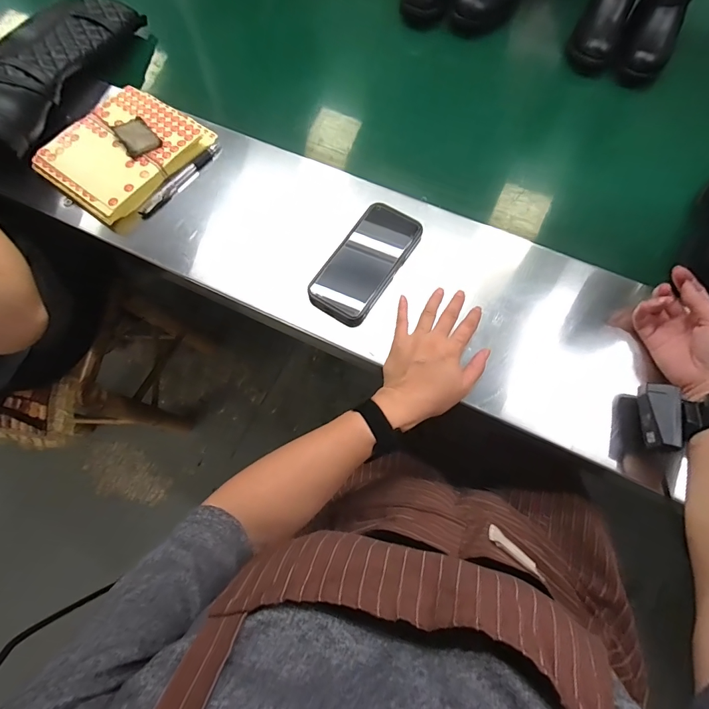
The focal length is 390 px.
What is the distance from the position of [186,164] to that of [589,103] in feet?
2.443

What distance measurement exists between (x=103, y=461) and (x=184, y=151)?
1.019 meters

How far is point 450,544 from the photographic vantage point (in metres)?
0.396

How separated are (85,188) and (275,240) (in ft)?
4.857

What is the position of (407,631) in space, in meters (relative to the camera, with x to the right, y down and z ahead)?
(0.032, 0.166, 0.232)

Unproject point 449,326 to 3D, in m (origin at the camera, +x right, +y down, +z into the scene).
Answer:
(0.110, -0.032, 0.448)

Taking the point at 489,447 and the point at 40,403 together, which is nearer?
the point at 489,447

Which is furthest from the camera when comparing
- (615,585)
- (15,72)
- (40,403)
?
(40,403)

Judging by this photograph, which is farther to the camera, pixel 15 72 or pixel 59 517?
pixel 59 517

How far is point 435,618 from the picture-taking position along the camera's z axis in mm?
223

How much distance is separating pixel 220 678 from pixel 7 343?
1.489ft

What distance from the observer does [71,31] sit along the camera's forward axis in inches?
24.89

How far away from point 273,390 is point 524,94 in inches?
39.52

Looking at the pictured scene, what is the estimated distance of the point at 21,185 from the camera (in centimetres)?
57.2

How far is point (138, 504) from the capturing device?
114.7 cm

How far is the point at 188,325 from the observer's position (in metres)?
1.169

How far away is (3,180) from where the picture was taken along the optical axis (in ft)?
1.792

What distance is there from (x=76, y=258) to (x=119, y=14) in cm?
43.0

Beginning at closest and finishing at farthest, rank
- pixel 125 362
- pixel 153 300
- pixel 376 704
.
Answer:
1. pixel 376 704
2. pixel 153 300
3. pixel 125 362

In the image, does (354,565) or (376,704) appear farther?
(354,565)

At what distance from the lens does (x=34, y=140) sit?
22.52 inches

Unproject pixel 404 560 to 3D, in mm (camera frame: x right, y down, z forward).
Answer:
(34, 139, 261)

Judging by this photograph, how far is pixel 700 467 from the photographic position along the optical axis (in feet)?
1.189
